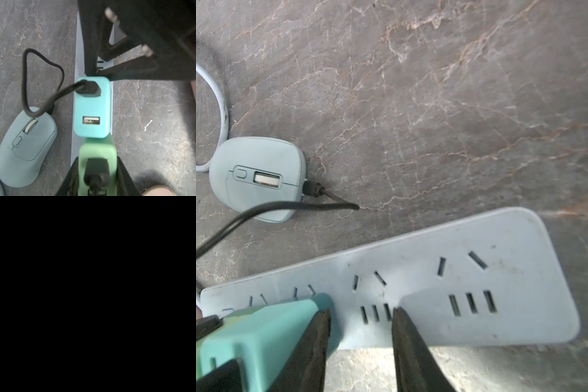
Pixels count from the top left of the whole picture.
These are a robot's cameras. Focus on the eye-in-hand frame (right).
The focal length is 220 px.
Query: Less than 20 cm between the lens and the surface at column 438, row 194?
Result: Yes.
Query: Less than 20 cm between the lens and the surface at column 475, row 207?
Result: Yes.
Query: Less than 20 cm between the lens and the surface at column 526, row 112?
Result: Yes.
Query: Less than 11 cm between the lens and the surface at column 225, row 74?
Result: No.
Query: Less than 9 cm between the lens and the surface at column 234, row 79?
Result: No.
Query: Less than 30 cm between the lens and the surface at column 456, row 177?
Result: Yes.
